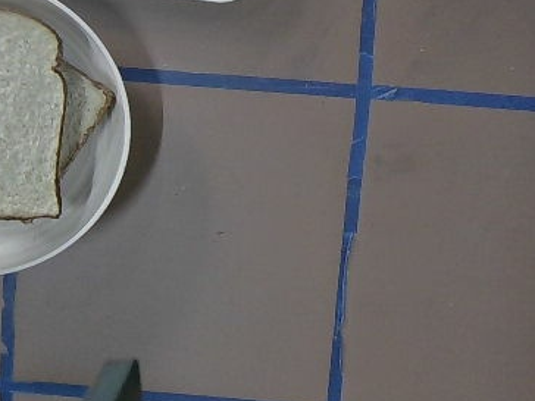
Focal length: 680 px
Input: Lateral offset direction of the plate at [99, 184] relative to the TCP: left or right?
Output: left
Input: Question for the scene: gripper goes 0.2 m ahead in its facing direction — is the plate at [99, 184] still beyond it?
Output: yep
